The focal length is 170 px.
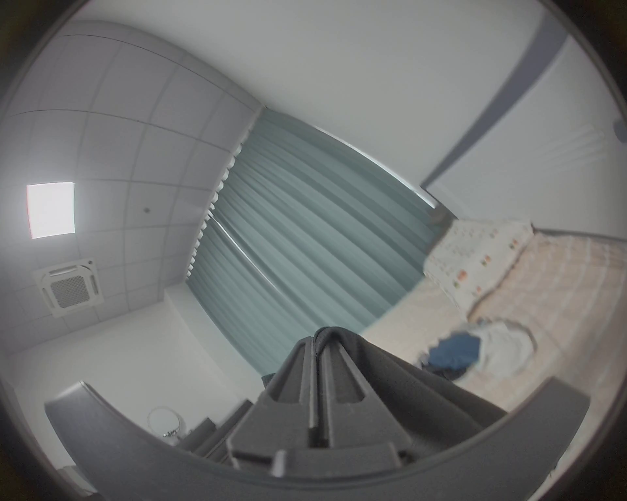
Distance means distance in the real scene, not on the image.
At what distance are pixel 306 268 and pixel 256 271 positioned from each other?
0.69m

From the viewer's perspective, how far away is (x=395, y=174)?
4.088 feet

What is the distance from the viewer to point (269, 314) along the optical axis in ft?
6.79

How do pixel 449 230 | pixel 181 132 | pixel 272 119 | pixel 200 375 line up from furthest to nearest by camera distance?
pixel 200 375 → pixel 272 119 → pixel 181 132 → pixel 449 230

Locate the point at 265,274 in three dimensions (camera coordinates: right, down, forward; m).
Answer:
(-0.573, 0.284, 1.995)

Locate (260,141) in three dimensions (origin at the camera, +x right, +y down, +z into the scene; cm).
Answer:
(-63.3, -133.5, 177.9)

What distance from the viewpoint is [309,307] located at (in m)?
1.83

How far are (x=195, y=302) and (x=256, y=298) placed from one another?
1570 mm

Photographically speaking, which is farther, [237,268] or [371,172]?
[237,268]

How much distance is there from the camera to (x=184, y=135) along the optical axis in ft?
4.17

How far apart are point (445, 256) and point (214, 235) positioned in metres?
2.66

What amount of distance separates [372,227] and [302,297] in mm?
1044

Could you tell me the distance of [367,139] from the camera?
3.297 feet

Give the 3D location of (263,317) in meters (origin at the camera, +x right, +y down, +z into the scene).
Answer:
(-0.662, 0.878, 2.123)

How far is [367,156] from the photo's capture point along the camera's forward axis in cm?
136.1

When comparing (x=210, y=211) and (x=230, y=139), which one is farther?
(x=210, y=211)

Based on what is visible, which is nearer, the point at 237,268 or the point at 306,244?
the point at 306,244

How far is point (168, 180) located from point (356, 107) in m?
2.02

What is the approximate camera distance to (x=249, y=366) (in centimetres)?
238.3

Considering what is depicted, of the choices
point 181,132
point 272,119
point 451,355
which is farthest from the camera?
point 272,119

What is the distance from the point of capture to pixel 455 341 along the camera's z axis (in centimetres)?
35.3

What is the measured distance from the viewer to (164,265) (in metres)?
2.17

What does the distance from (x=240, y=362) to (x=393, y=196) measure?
124.49 inches
